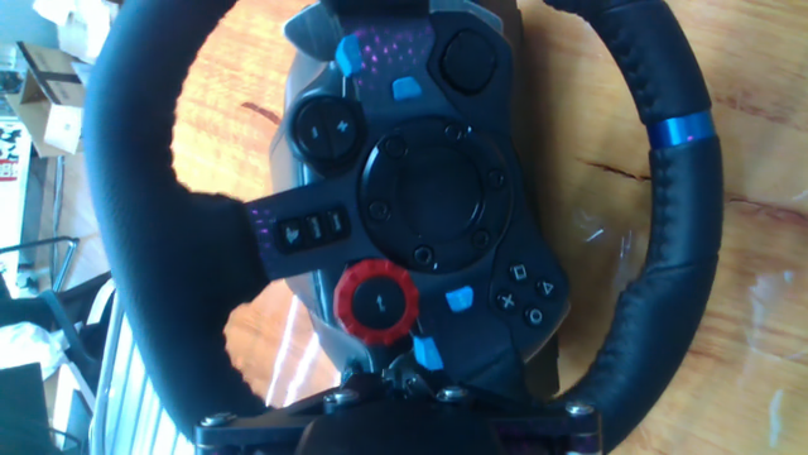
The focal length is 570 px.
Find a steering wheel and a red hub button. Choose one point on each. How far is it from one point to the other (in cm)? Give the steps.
Steering wheel: pixel (181, 242), depth ≈ 20.1 cm
Red hub button: pixel (376, 291), depth ≈ 22.7 cm
Offset in the image plane ≈ 7.1 cm
Depth offset = 22.7 - 20.1 = 2.6 cm
Straight-line distance = √(offset in the image plane² + depth offset²) = √(7.1² + 2.6²) = 7.6 cm
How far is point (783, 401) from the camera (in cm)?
31.4
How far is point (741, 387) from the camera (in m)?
0.326
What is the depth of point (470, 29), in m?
0.233
